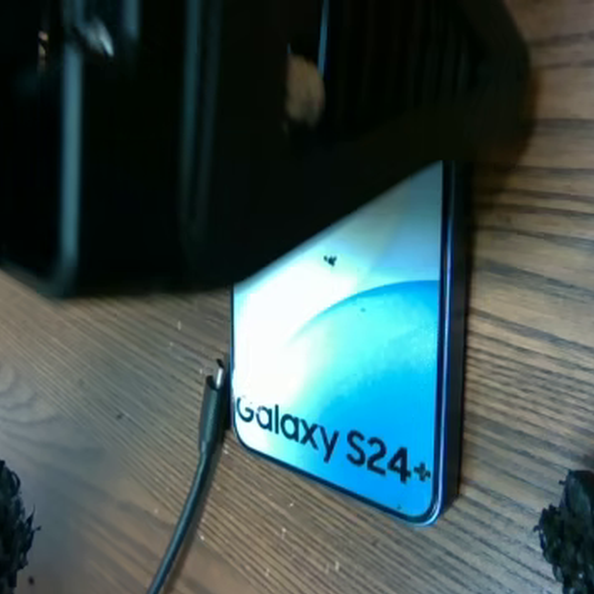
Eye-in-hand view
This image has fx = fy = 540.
In gripper-forward terms, how far away is the phone from the tips?
=> approx. 0.049m
Across and up/down, how far is the phone from where the TCP is pointing?
=> right: 0.012m / up: 0.011m
